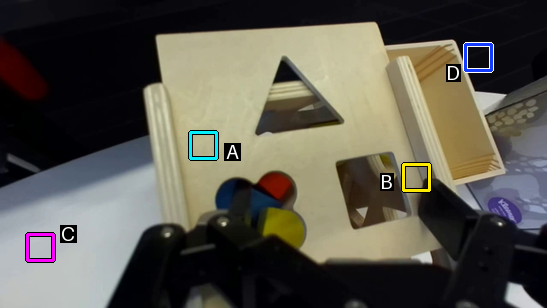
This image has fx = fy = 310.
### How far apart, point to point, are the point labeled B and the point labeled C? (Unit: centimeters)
26.2 cm.

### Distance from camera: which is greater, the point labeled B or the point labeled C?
The point labeled C.

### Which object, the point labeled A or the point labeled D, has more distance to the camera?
The point labeled D.

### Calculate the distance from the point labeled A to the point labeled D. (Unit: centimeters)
170.8 cm.

